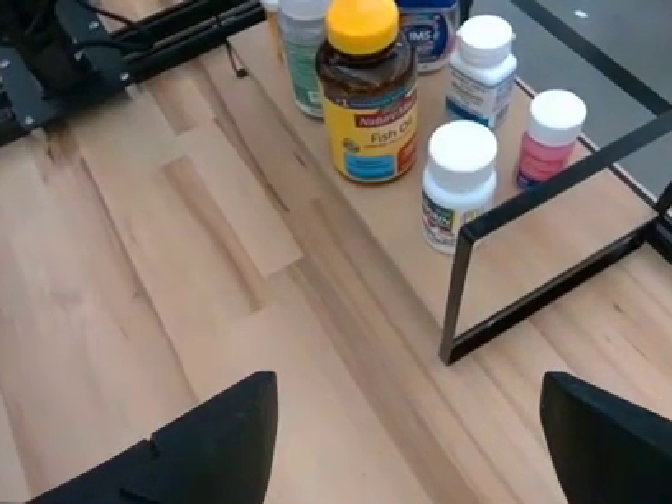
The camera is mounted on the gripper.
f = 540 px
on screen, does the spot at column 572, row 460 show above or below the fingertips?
below

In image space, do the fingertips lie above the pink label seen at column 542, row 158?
no

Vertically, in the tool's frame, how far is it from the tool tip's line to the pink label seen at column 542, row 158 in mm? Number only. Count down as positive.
-15

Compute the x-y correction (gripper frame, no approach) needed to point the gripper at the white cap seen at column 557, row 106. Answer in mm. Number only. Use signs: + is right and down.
(+124, -52)

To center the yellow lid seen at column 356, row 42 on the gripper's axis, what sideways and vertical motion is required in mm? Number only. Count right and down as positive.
(-16, -91)

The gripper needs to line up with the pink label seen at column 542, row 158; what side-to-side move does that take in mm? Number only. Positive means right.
+120

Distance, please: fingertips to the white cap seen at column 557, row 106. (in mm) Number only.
330

